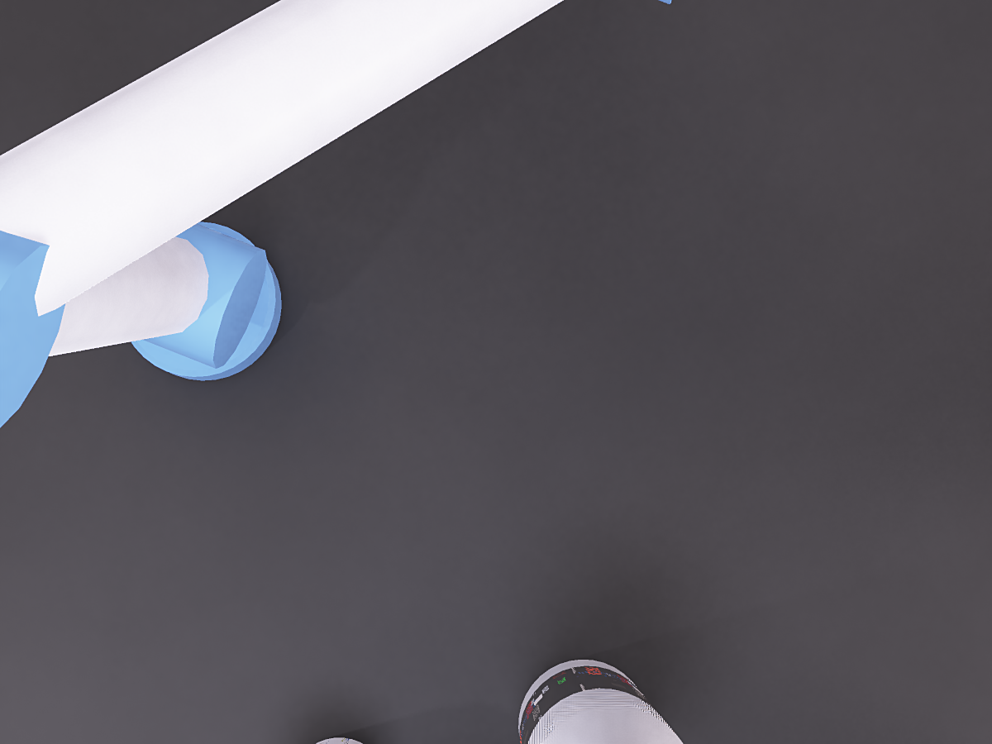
Of the two, the spot at (x=166, y=200) and the spot at (x=240, y=330), the one nearest the camera is the spot at (x=166, y=200).
Of the two, the spot at (x=526, y=589) and the spot at (x=365, y=59), the one nearest the camera is the spot at (x=365, y=59).
Of the two, the spot at (x=795, y=31) and the spot at (x=230, y=319), the one nearest the camera is the spot at (x=230, y=319).
In camera coordinates, the spot at (x=200, y=352) has a depth of 85.5 centimetres.
The direct distance between the spot at (x=526, y=589) and the spot at (x=166, y=200) works out to 47.9 centimetres.
